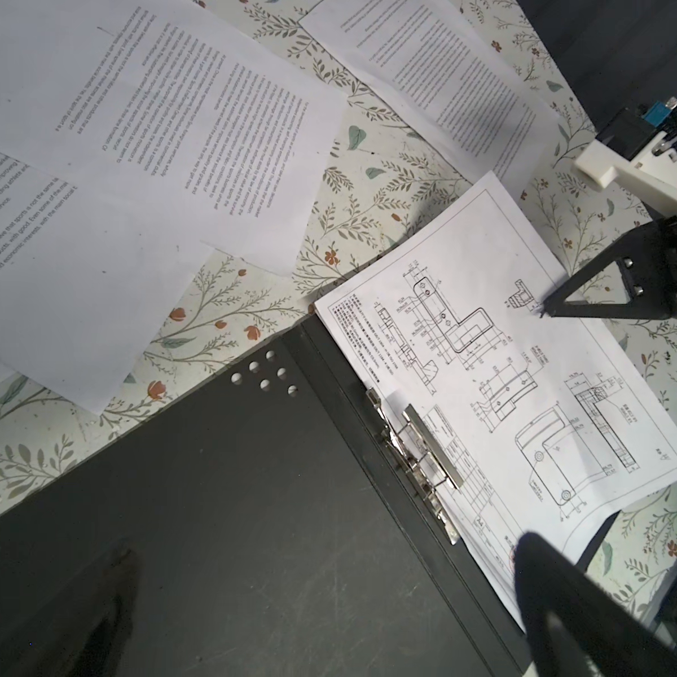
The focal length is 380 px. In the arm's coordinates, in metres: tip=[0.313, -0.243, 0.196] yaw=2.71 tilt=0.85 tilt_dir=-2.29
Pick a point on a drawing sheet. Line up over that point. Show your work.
Drawing sheet: at (517, 376)
Going straight down, the gripper lands at: (240, 511)
Offset right in the picture ≈ 0.234 m
Offset up in the picture ≈ 0.099 m
Picture right, in the arm's axes = (cos(yaw), sin(yaw)) = (cos(2.71), sin(2.71)) = (-0.908, 0.418)
Picture up, in the arm's axes = (-sin(yaw), cos(yaw)) = (-0.418, -0.908)
Move = offset right × picture right + offset up × picture up = 0.234 × (-0.908, 0.418) + 0.099 × (-0.418, -0.908) = (-0.254, 0.008) m
Target = tip + move = (0.313, -0.243) + (-0.254, 0.008) = (0.059, -0.235) m
Distance to move = √((-0.254)² + 0.008²) = 0.254 m
Lined up to begin with (within 0.02 m)? 0.254 ≥ 0.02, so no
